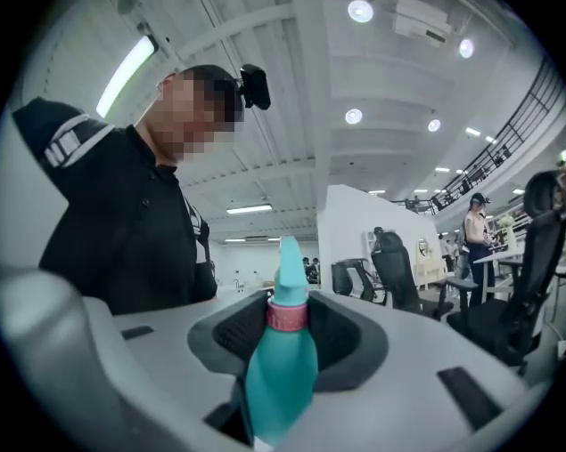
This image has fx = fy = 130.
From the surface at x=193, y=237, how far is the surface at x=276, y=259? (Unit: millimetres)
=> Just about 4938 millimetres.
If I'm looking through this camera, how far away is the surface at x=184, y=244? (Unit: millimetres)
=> That's 321 millimetres.
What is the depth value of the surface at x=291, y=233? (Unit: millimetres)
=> Around 5138 millimetres.
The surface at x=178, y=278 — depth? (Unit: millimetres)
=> 280 millimetres, roughly.
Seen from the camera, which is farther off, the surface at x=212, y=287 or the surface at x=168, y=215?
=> the surface at x=212, y=287
